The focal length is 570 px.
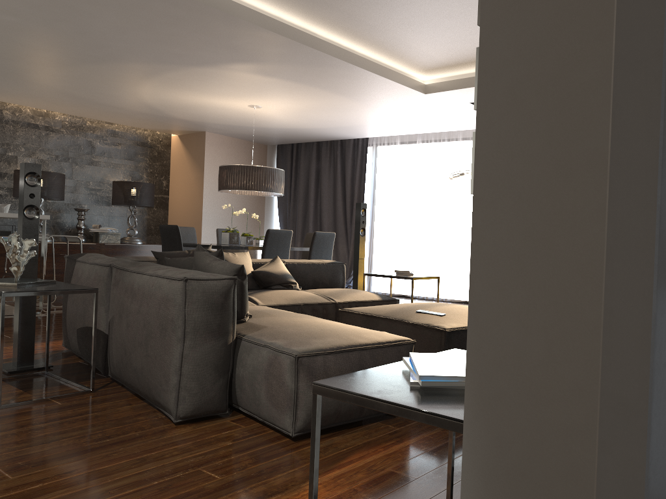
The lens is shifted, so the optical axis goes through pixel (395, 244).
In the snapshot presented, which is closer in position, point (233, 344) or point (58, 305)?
point (233, 344)

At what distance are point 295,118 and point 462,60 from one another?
9.67 ft

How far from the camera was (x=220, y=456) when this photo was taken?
7.44 ft

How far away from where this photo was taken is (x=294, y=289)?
4.75 m

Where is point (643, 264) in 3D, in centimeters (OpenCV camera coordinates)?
(14, 1, 33)

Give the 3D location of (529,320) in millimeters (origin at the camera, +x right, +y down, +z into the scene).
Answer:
(166, 96, 712)

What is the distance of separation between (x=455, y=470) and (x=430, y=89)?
4.71m

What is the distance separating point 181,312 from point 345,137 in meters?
6.74

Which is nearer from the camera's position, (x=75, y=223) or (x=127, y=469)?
(x=127, y=469)

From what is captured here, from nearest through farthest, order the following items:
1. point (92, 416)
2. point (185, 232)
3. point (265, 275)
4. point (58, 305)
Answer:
point (92, 416) < point (265, 275) < point (58, 305) < point (185, 232)

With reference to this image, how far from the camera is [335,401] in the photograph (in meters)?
2.55

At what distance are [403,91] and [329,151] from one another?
3.77 m

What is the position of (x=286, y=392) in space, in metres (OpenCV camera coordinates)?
(-0.47, 0.64, 2.47)

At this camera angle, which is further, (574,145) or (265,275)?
(265,275)

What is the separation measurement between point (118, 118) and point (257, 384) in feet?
23.1

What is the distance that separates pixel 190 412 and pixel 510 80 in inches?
93.8

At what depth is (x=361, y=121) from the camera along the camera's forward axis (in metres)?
7.80

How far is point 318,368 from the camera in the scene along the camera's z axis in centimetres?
250

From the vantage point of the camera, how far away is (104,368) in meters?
3.39

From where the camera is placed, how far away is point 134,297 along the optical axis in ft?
9.78

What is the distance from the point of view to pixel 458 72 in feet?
19.7

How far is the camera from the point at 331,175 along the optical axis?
32.0ft

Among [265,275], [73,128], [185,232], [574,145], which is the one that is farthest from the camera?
[73,128]
